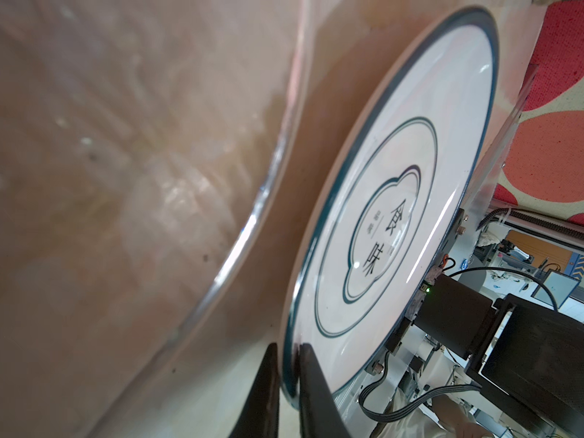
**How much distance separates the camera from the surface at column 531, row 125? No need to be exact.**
Maybe 37 cm.

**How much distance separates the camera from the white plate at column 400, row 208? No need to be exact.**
Maybe 13 cm.

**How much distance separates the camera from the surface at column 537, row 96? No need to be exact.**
Maybe 34 cm.

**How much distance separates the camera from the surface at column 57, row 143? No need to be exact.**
Maybe 4 cm.

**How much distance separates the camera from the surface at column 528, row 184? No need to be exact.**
Maybe 45 cm.

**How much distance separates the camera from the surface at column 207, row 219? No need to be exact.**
Maybe 6 cm.

